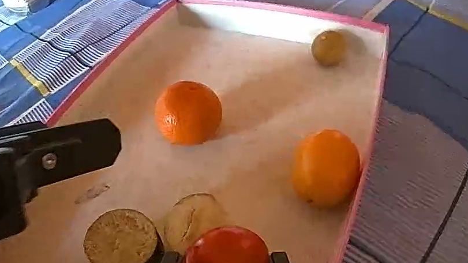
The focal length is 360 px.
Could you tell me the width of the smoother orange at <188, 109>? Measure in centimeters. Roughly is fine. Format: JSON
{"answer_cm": 4}
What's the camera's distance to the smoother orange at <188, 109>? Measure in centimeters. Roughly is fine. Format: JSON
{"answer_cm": 20}
